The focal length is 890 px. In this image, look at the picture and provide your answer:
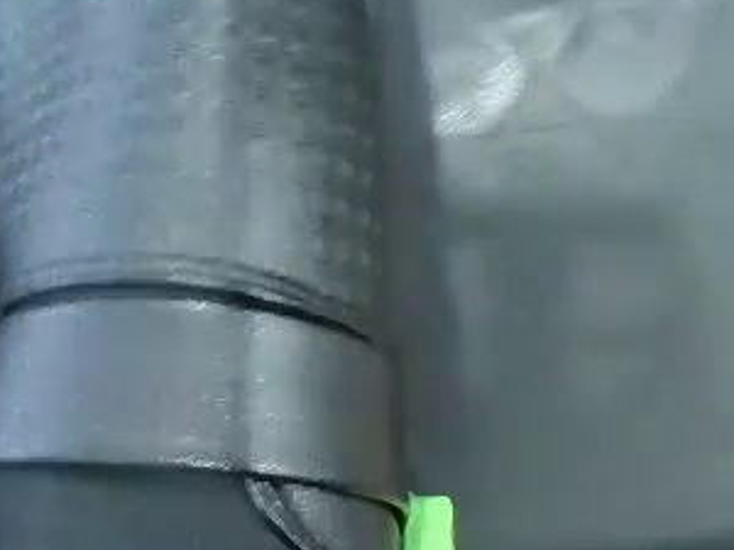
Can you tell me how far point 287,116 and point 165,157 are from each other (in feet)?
0.06

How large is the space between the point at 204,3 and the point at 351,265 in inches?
1.62

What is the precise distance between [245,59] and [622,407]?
0.18 metres

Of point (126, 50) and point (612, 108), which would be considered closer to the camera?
point (126, 50)

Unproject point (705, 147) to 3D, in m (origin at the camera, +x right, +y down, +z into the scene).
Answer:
(0.098, -0.038, 0.245)

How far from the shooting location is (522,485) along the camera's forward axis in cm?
26.7

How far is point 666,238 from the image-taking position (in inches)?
9.88

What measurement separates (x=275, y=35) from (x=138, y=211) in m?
0.03

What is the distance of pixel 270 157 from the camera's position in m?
0.12

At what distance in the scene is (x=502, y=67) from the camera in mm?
250

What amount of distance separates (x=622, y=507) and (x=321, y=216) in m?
0.19

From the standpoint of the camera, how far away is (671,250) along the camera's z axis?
25.1cm

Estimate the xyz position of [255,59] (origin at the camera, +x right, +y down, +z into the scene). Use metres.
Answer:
(-0.015, -0.029, 0.117)

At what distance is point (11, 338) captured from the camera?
11.1cm

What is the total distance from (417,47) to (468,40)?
1.5 cm

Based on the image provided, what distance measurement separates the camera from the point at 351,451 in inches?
4.37

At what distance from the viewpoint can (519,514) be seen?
0.879ft

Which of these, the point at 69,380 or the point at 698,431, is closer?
the point at 69,380

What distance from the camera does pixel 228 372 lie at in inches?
4.12

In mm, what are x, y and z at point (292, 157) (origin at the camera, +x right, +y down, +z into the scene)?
(-10, -16, 117)

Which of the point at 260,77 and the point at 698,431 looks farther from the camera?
the point at 698,431
